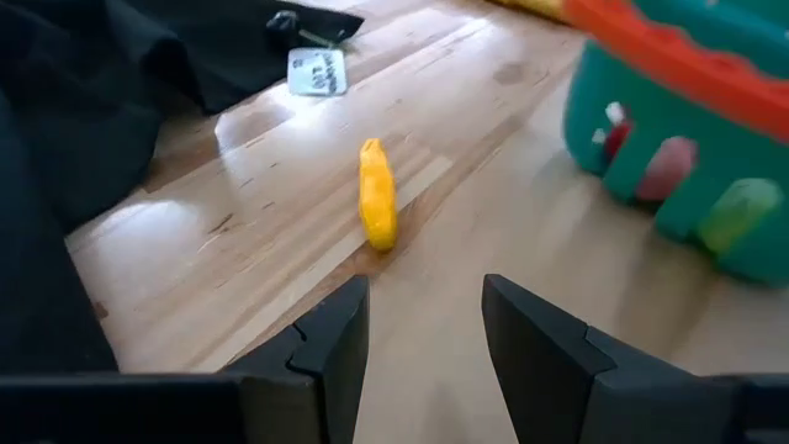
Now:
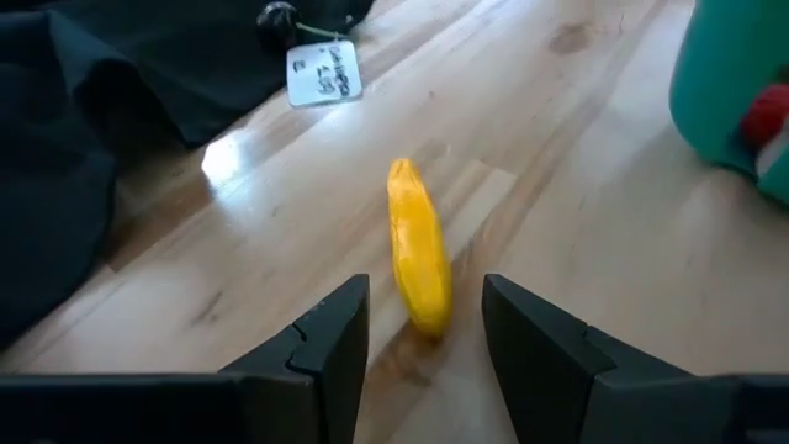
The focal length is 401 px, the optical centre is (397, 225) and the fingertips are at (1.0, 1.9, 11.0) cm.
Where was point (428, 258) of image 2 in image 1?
[384, 201]
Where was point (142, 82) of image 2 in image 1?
[187, 59]
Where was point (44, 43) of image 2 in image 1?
[101, 18]
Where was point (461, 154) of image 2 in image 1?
[416, 143]
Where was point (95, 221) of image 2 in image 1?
[139, 156]
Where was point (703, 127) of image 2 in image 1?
[583, 145]
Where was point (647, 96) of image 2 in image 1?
[553, 122]
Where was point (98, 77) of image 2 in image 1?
[157, 50]
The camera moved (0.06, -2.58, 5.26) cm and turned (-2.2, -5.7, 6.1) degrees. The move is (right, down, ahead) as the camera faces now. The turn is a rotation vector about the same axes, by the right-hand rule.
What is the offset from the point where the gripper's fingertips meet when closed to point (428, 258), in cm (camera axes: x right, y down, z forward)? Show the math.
Match in image 1: (384, 201)
Lens distortion: small
With the camera's turn undone = (384, 201) rotated by (2.2, 5.7, -6.1) degrees = (421, 185)
Parallax in y = 185 - 258 = -73 px
Pixels from centre = 185 - 225 = -40 px
Depth = (focal length * move down - pixels from centre * move ahead) / parallax = (401 * (-2.58) - (-40) * 5.26) / (-73) = (-1034.58 - (-210.4)) / (-73) = -824.18 / (-73) = 11.3 cm
Right of the camera = (x - centre x) * depth / focal length = (428 - 397) * 11.3 / 401 = 0.9 cm
Down from the camera = (y - centre y) * depth / focal length = (258 - 225) * 11.3 / 401 = 0.9 cm
Offset = (right, down, depth) - fingertips = (0.9, 0.9, 11.3) - (1.0, 1.9, 11.0) = (-0.1, -1.0, 0.3) cm
Is that point where the fingertips would close? maybe
